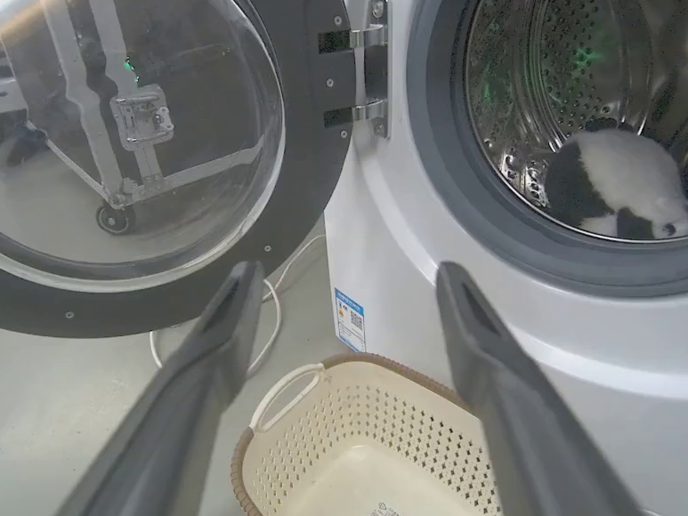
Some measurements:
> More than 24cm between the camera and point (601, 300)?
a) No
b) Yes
b)
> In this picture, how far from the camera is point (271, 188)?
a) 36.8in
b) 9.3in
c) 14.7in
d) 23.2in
c)
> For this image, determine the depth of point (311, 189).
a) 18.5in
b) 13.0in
a)
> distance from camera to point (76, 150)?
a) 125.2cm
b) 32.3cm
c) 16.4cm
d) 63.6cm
b)
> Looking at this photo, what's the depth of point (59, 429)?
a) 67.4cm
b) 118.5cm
a)
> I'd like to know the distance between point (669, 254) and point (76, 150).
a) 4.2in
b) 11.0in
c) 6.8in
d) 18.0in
d)
